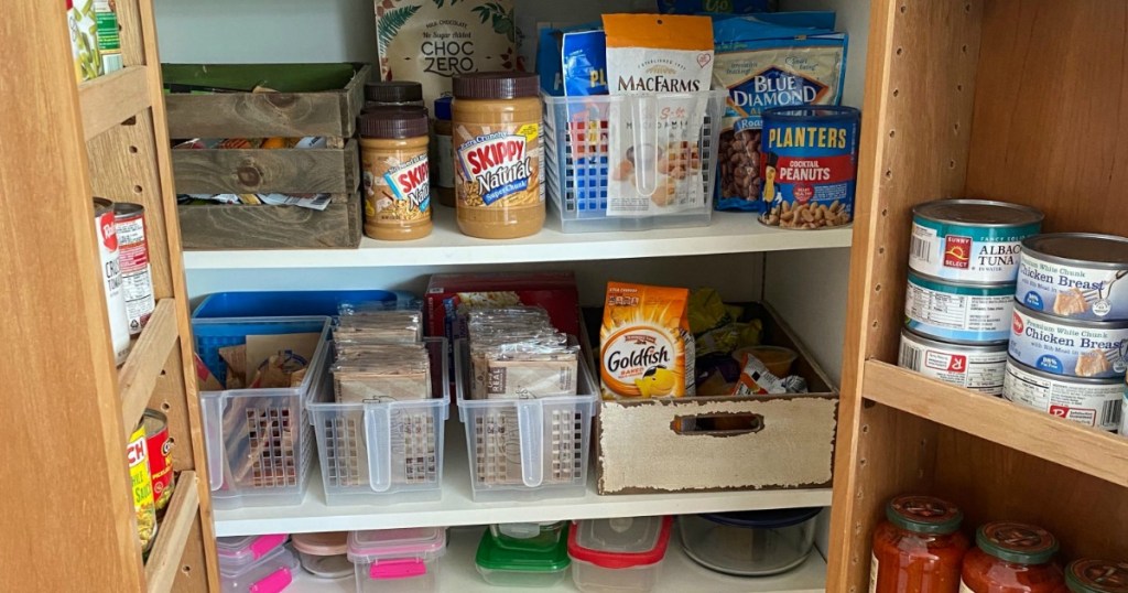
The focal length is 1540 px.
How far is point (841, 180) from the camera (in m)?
1.639
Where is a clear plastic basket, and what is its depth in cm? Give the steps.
Pixel: (260, 418)
Opposite edges: (255, 504), (262, 319)
Span in pixels = √((262 − 255)² + (504 − 319)²) = 185 px
Actual span ≈ 20.0 cm
Distance = focal length × actual span / span in pixels = 1540 × 20.0 / 185 = 166.5 cm
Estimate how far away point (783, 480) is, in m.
1.702
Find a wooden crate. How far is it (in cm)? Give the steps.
Pixel: (727, 451)
Opposite edges: (597, 460), (836, 412)
Span in pixels = √((836 − 597)² + (460 − 412)²) = 244 px
Actual span ≈ 26.6 cm
Distance = focal length × actual span / span in pixels = 1540 × 26.6 / 244 = 167.9 cm
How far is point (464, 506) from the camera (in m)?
1.683
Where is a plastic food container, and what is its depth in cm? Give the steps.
Pixel: (750, 540)
Opposite edges: (682, 542), (813, 538)
Span in pixels = √((813 − 682)² + (542 − 538)²) = 131 px
Actual span ≈ 15.7 cm
Distance = focal length × actual span / span in pixels = 1540 × 15.7 / 131 = 184.6 cm
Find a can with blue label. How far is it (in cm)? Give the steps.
Pixel: (809, 166)
Opposite edges: (803, 228), (814, 106)
Span in pixels = √((814 − 803)² + (228 − 106)²) = 122 px
Actual span ≈ 12.9 cm
Distance = focal length × actual span / span in pixels = 1540 × 12.9 / 122 = 162.8 cm
